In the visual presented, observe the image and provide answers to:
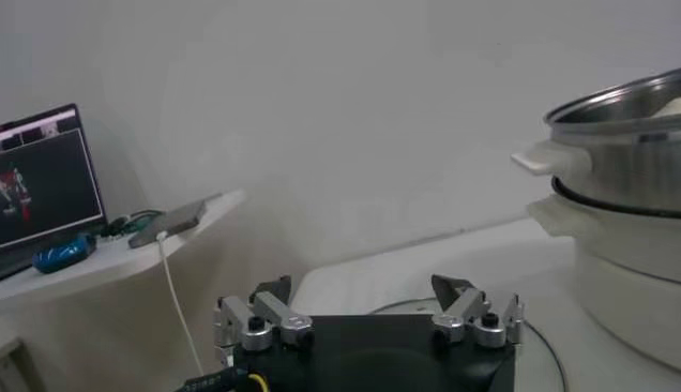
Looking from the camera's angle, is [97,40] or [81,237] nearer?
[81,237]

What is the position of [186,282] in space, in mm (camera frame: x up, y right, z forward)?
(-203, -362, 827)

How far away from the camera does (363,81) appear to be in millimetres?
659

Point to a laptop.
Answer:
(46, 176)

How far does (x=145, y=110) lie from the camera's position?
74.3 centimetres

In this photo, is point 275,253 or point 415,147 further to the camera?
point 275,253

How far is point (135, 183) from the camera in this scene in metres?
0.788

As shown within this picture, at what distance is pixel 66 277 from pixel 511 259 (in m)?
0.579

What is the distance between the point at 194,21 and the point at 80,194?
407 millimetres

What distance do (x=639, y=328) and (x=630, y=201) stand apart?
0.115 m

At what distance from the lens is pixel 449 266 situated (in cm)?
58.0

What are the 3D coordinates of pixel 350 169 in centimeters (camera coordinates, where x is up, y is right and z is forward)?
(5.2, 2.0, 70.3)

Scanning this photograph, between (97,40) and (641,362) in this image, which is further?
(97,40)

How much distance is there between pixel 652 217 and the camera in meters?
0.251

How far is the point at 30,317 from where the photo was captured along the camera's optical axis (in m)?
0.918

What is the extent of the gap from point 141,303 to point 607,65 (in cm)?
109.0

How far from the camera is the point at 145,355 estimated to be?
0.889 m

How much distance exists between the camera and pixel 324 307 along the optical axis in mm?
563
